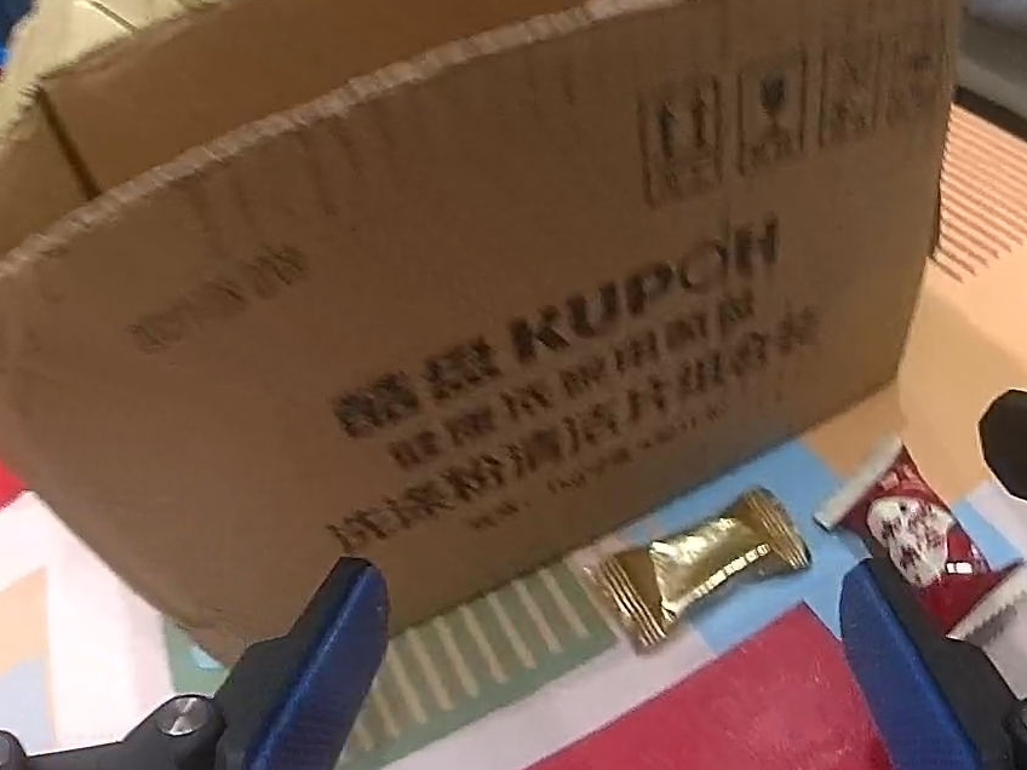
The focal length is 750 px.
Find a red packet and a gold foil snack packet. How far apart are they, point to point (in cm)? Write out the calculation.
Red packet: pixel (887, 503), depth ≈ 19.4 cm
Gold foil snack packet: pixel (652, 585), depth ≈ 19.8 cm
Offset in the image plane ≈ 6.9 cm
Depth offset = 19.8 − 19.4 = 0.4 cm
Total distance = √(offset in the image plane² + depth offset²) = √(6.9² + 0.4²) = 6.9 cm
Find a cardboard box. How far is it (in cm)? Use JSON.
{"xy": [429, 257], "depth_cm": 12.8}
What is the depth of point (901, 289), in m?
0.210
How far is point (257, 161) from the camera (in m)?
0.102
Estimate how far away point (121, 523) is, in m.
0.129
